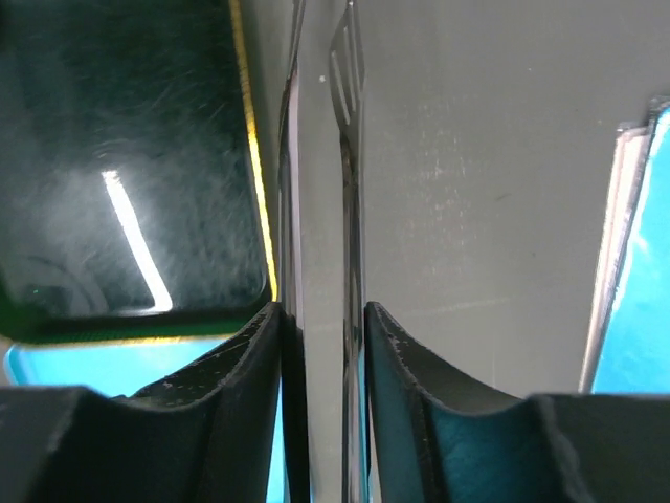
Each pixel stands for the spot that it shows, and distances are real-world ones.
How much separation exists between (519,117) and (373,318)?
15.4 centimetres

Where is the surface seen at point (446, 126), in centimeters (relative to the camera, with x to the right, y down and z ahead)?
(5.9, -6.9, 21.8)

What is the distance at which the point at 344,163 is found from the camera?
22.6cm

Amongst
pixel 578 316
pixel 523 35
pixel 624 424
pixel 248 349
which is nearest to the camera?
pixel 624 424

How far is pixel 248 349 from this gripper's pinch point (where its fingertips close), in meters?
0.055

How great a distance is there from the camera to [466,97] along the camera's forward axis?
0.213m

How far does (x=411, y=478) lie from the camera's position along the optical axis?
71 millimetres

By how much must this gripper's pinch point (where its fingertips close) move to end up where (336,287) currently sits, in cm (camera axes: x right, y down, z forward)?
(0.5, 0.0, 10.4)

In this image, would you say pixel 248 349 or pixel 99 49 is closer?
pixel 248 349

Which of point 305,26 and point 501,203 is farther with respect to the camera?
point 501,203

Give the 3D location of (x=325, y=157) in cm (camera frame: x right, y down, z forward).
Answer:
(-0.5, -5.3, 22.4)

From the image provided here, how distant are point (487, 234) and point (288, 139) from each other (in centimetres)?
12.6

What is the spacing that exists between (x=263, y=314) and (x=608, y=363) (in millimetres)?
255

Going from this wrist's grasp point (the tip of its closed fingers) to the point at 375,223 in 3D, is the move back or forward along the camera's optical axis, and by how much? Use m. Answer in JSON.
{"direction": "forward", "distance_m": 0.089}

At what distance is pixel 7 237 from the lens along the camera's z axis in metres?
0.241

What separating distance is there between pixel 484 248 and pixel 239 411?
0.201 meters

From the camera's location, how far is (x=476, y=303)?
25.6 cm

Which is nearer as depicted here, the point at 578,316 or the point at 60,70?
the point at 60,70

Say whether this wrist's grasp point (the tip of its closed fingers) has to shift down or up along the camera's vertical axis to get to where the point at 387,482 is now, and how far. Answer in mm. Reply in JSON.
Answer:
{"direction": "down", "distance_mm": 34}

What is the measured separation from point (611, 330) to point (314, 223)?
20.2 centimetres

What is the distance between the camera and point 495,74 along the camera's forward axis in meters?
0.209

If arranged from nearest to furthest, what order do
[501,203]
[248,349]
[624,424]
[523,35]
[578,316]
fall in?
1. [624,424]
2. [248,349]
3. [523,35]
4. [501,203]
5. [578,316]

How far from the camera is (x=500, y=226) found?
23.8 centimetres

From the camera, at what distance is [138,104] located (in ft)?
0.700

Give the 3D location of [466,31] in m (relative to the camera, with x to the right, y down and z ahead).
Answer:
(0.065, -0.111, 0.202)

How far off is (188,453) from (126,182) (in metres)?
0.212

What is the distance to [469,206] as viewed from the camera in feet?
0.767
